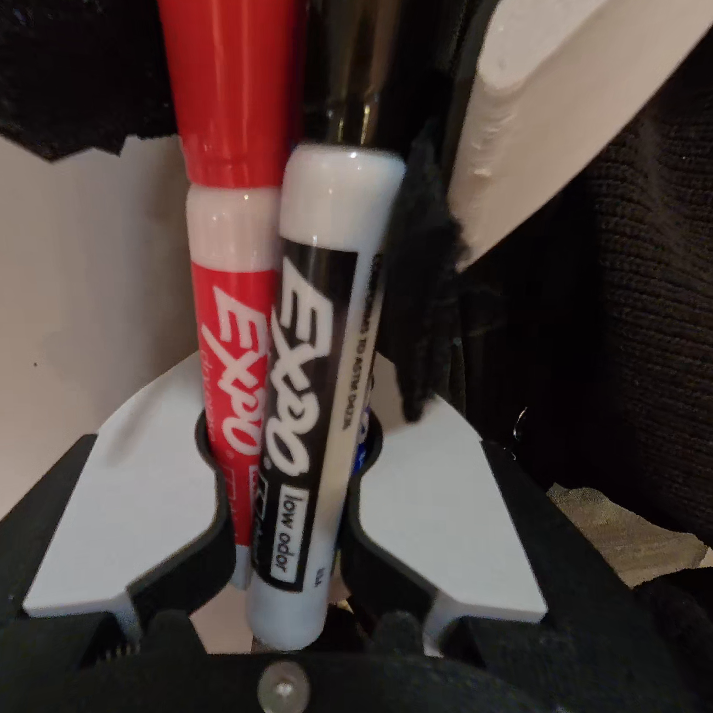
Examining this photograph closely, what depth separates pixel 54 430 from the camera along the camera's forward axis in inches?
5.24

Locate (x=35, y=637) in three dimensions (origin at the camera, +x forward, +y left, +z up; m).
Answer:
(0.050, 0.043, -0.037)

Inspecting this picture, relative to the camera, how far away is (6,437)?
0.127 m

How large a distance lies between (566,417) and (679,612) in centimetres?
11.2

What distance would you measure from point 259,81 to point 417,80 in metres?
0.019

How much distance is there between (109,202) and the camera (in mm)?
126

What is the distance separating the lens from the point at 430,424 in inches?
3.94

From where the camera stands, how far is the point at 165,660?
47 millimetres

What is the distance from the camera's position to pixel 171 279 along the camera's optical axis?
140mm

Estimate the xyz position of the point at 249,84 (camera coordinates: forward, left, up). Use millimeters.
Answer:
(56, 14, 33)

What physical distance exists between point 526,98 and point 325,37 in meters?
0.024

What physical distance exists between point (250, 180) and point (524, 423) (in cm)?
28.4

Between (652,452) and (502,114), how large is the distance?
8.65 inches

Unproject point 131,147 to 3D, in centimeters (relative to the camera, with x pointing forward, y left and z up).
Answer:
(12.5, 6.6, 6.0)

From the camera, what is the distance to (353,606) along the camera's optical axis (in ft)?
0.671

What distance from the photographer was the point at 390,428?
0.098 meters

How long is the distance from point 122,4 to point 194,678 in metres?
0.081

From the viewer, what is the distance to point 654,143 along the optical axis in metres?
0.216
